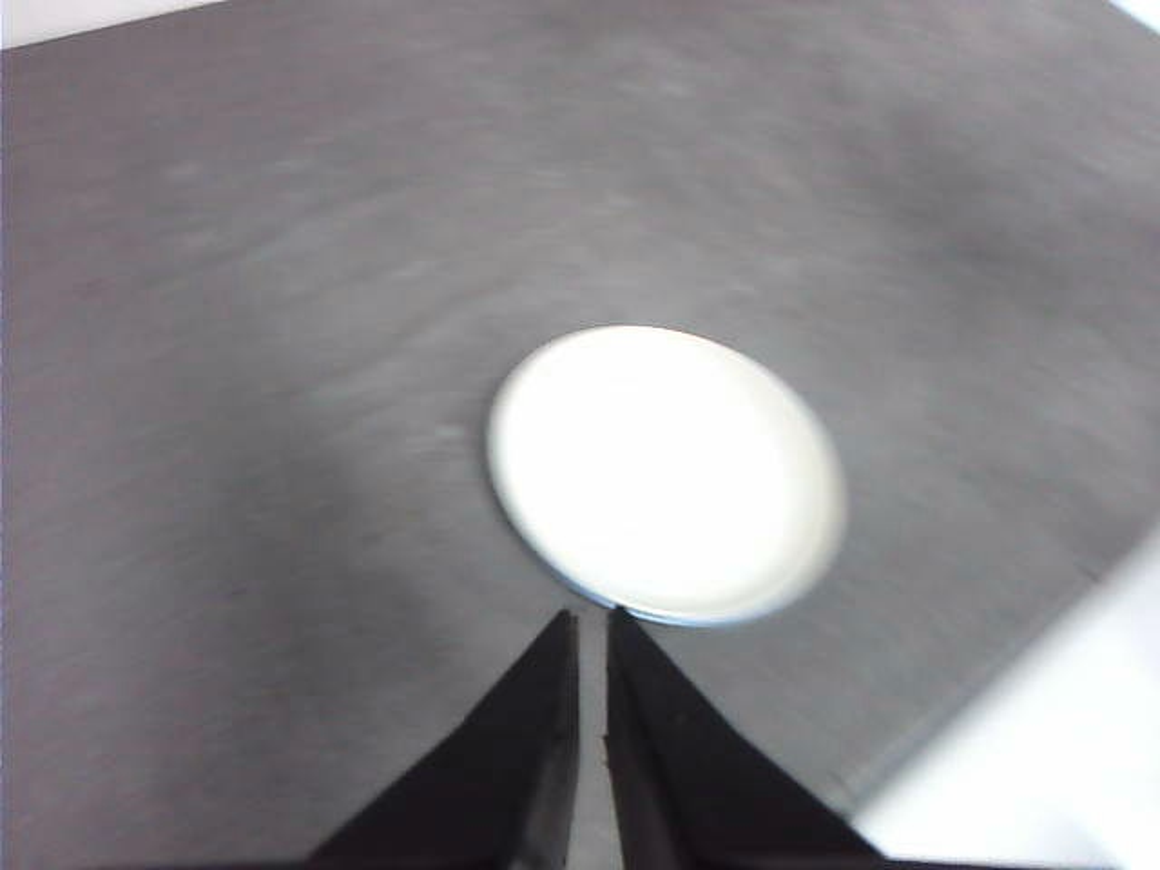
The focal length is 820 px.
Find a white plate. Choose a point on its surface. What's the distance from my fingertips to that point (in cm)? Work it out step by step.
Where the fingertips would meet: at (600, 633), depth ≈ 12.3 cm
White plate: at (666, 472), depth ≈ 50.4 cm
Forward = object depth - fingertip depth = 50.4 - 12.3 = 38.1 cm
Right of the fingertips ≈ 4.3 cm
Down from the fingertips ≈ -0.7 cm
Total distance = √(forward² + right² + down²) = √(38.1² + 4.3² + (-0.7)²) = 38.3 cm
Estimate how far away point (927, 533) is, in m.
0.510
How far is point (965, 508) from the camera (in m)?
0.523
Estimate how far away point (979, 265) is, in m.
0.647
